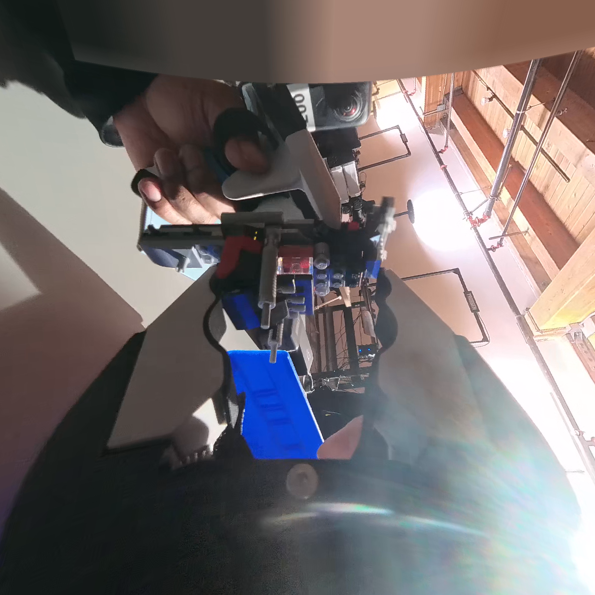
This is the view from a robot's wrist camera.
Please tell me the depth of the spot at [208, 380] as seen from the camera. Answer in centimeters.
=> 7.4 centimeters
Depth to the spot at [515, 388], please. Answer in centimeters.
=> 323.0 centimeters
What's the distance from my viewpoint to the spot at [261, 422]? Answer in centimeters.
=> 31.2 centimeters
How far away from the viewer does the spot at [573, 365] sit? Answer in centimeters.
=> 313.0 centimeters
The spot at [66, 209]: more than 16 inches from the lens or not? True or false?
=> false
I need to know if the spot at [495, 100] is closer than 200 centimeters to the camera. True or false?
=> false
